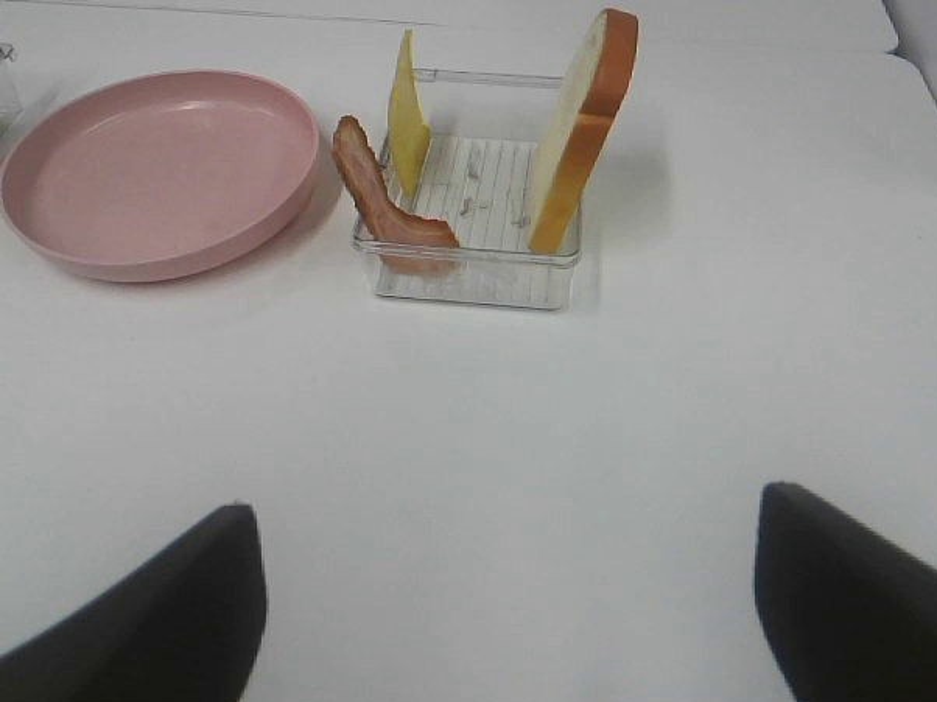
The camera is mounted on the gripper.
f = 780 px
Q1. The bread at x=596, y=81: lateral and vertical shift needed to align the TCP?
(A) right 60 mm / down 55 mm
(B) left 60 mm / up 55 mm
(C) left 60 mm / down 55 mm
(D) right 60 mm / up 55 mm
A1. (D) right 60 mm / up 55 mm

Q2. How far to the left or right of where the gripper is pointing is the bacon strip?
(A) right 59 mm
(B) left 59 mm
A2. (B) left 59 mm

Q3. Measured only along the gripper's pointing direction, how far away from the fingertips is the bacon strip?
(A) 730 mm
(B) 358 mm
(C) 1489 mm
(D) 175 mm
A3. (B) 358 mm

